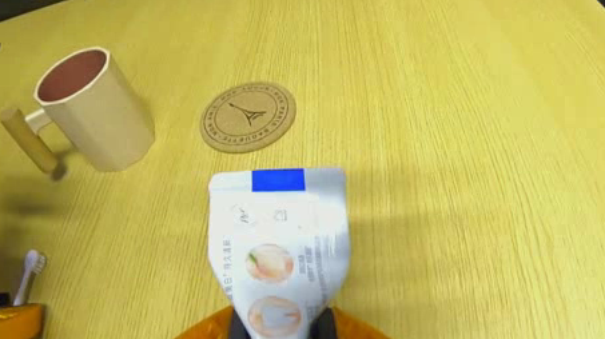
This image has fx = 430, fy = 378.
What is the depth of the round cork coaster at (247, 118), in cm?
41.6
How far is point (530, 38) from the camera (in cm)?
38.6
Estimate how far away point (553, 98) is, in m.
0.324
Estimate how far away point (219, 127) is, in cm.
39.2
